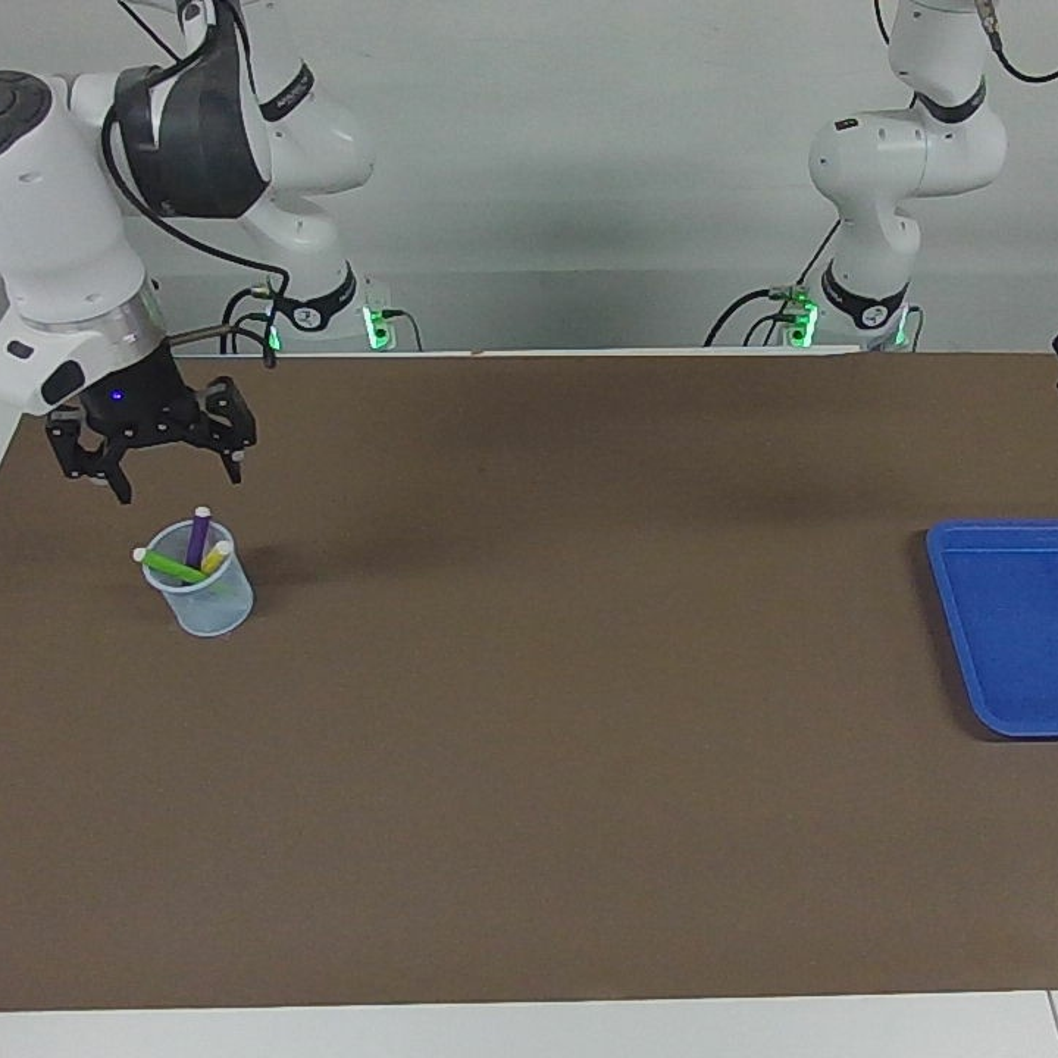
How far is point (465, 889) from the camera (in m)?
0.84
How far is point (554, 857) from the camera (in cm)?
85.8
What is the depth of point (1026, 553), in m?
1.05
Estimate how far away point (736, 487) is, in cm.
111.8
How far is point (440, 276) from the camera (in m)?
1.90
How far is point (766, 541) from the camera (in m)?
1.07
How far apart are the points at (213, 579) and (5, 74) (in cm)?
51.8
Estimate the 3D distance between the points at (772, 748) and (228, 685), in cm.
57.2
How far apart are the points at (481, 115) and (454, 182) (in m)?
0.14
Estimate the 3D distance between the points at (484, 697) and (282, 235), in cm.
67.6
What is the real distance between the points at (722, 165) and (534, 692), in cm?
118.6
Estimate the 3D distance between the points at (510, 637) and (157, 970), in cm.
44.4
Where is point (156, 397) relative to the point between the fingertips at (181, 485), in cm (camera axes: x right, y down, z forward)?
3.6, -6.0, -11.7
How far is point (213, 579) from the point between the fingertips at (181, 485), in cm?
17.2
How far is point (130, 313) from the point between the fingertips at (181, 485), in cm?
21.0
